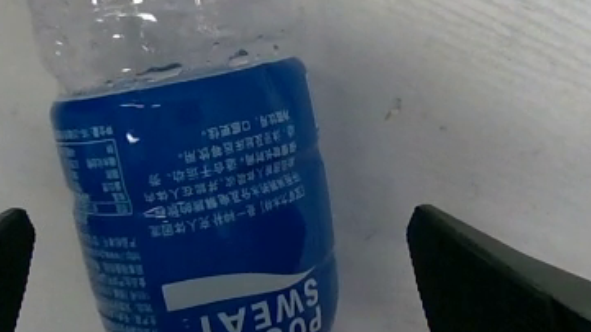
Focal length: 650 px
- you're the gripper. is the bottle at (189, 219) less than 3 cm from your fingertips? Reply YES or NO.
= YES.
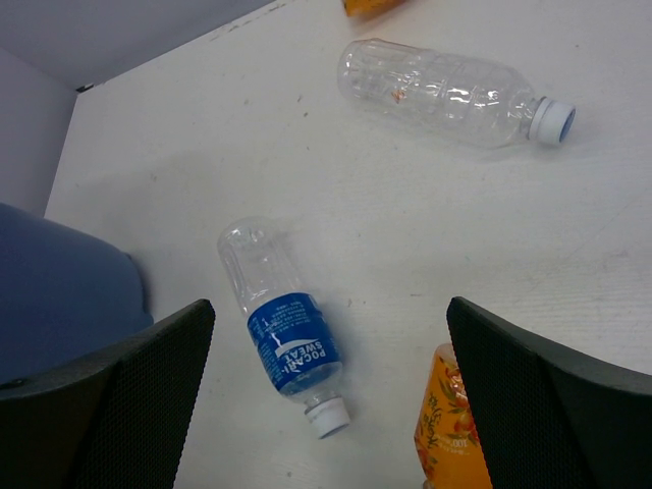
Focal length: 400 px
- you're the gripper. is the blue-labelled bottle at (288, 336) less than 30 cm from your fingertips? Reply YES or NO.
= YES.
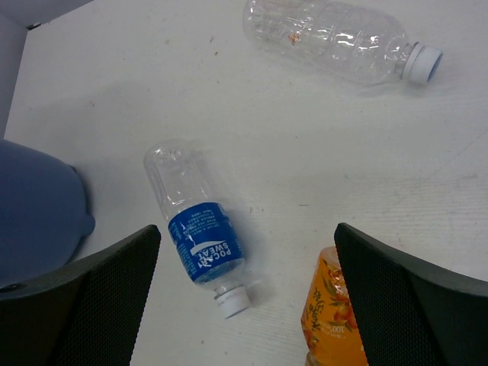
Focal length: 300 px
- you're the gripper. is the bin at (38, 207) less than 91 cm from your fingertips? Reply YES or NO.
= YES.
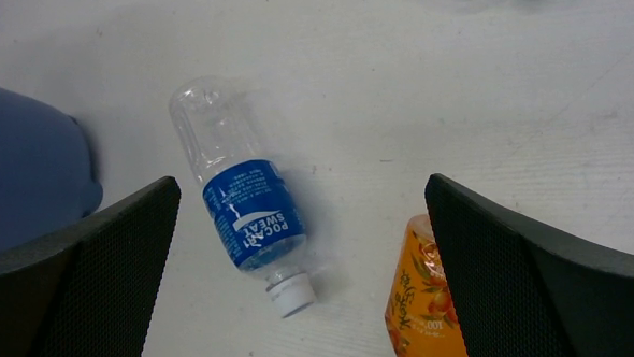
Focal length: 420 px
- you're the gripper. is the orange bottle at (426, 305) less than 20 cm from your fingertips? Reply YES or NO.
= YES.
